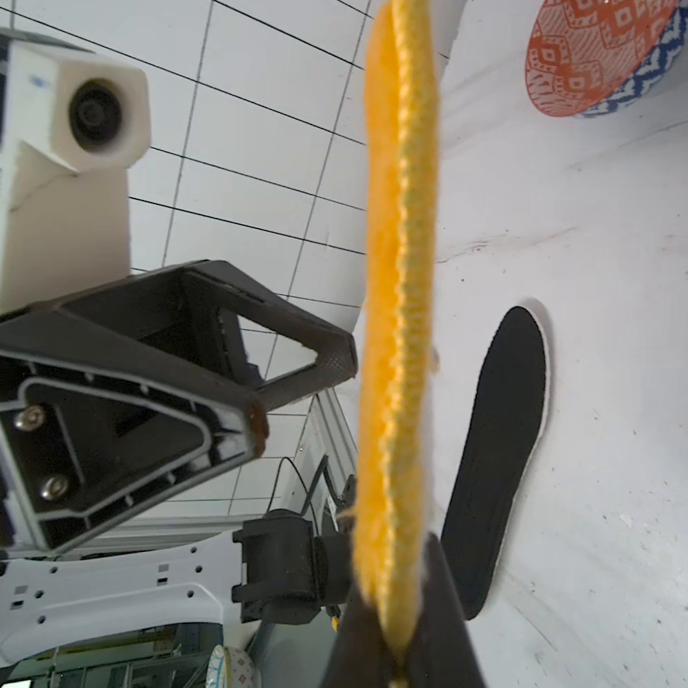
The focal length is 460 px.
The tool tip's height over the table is 0.21 m.
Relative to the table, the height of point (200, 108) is 0.26 m.
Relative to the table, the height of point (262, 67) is 0.20 m.
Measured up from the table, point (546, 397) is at 0.00 m.
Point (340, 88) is 0.10 m above the table.
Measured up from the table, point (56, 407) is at 0.28 m.
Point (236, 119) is 0.22 m above the table.
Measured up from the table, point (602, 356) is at 0.00 m.
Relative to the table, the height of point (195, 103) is 0.26 m.
